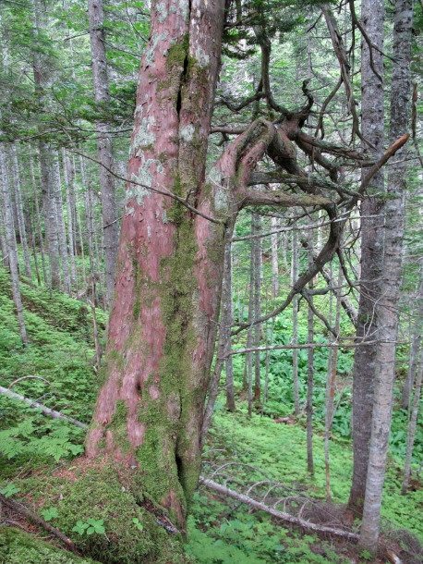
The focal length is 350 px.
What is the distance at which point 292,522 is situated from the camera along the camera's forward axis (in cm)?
469

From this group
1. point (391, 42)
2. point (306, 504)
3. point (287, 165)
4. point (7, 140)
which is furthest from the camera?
point (391, 42)

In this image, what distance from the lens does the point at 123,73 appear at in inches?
350

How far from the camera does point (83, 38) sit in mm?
21141

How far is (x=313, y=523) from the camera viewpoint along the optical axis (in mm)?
4773

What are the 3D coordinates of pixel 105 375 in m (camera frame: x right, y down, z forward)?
(-0.74, 0.66, 2.45)

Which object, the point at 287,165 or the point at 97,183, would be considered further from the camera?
the point at 97,183

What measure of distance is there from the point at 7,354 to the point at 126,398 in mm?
5041

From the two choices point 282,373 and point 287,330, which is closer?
point 282,373

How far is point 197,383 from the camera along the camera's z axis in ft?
8.00

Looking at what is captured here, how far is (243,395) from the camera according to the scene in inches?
439

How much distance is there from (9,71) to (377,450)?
1117 cm

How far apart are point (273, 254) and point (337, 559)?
1245 cm

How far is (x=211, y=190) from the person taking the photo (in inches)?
101

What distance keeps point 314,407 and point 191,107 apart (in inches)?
397

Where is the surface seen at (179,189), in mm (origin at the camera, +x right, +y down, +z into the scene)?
(-235, -684, 2574)

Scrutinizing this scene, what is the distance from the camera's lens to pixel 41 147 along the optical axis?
6.98 metres

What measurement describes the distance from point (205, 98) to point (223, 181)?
2.24 ft

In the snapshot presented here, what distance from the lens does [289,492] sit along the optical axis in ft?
19.1

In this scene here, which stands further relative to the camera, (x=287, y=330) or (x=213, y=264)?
(x=287, y=330)

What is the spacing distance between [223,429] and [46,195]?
34.1ft

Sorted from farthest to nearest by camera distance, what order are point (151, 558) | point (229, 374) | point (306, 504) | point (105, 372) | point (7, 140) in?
point (229, 374)
point (306, 504)
point (7, 140)
point (105, 372)
point (151, 558)

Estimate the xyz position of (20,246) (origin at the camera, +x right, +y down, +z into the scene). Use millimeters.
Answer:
(-12607, -2350, 23078)
